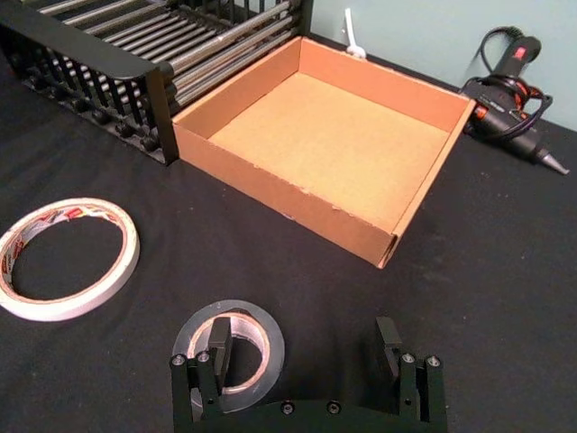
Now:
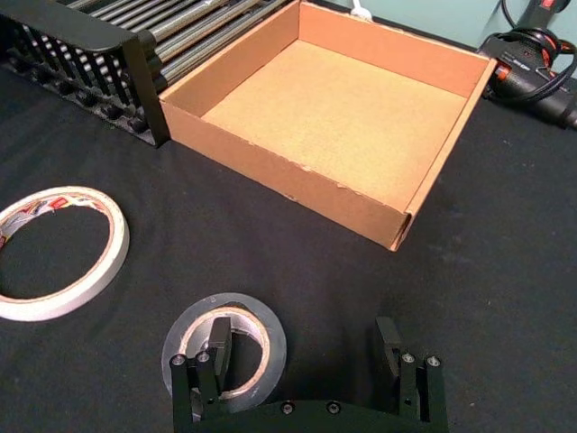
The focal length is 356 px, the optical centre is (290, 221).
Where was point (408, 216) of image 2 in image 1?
[395, 237]
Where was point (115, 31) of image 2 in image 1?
[138, 61]
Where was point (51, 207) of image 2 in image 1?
[67, 217]
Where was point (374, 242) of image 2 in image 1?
[364, 259]
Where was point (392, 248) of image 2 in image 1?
[380, 266]
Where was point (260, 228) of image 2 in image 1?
[260, 243]
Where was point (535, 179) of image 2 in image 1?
[507, 208]
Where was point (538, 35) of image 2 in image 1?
[511, 82]
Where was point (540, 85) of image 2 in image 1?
[513, 125]
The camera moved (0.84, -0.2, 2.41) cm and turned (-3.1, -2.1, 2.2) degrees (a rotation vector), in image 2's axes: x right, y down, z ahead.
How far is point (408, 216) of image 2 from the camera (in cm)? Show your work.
In image 1: (395, 237)
Lens distortion: small
Without the rotation = (395, 237) rotated by (3.1, 2.1, -2.2) degrees = (409, 213)
Parallax in y = 213 - 216 = -3 px, too small to triangulate
Depth by eye ≈ 20.6 cm
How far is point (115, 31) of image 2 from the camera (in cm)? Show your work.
In image 1: (138, 61)
Lens distortion: small
Without the rotation = (138, 61) rotated by (3.1, 2.1, -2.2) degrees = (143, 46)
Parallax in x = 143 - 115 = 28 px
Pixels from centre = 143 - 290 = -147 px
Depth = (focal length · move right - pixels from centre · move ahead) / parallax = (356 · 0.84 - (-147) · 2.41) / 28 = (299.04 - (-354.27)) / 28 = 653.31 / 28 = 23.3 cm
